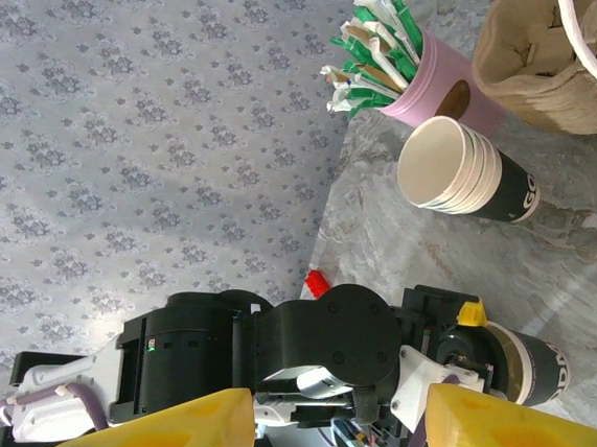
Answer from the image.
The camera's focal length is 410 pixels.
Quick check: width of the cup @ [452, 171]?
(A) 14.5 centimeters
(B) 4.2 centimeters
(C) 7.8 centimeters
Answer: (C) 7.8 centimeters
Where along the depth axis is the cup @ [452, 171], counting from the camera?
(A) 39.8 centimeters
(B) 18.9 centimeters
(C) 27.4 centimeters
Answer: (A) 39.8 centimeters
